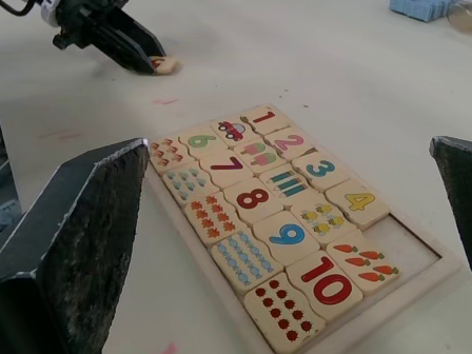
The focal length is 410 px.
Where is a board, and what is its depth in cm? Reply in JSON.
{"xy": [298, 212], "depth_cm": 26.0}
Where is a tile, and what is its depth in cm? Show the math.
Pixel: (282, 314)
Opposite edges: (260, 285), (304, 343)
Apparent span = √((304 - 260)² + (343 - 285)²) = 73 px
Actual span ≈ 3.6 cm
Distance from the camera = focal length · actual span / apparent span = 410 · 3.6 / 73 = 20.2 cm
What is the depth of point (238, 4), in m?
0.59
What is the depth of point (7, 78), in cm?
40.9
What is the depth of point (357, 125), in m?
0.34
